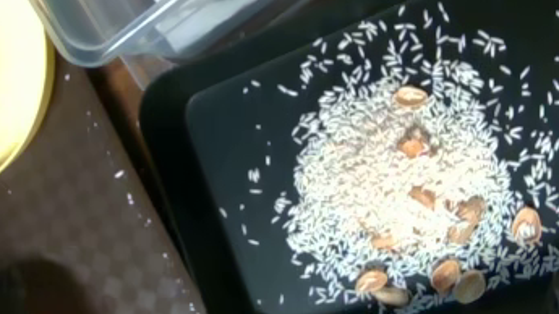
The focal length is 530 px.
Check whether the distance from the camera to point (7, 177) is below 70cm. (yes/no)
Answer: yes
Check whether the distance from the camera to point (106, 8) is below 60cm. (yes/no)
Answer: yes
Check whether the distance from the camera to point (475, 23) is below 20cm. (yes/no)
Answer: no
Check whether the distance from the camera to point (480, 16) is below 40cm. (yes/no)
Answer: yes
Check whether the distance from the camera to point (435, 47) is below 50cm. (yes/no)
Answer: yes
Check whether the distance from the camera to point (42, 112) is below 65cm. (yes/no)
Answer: yes
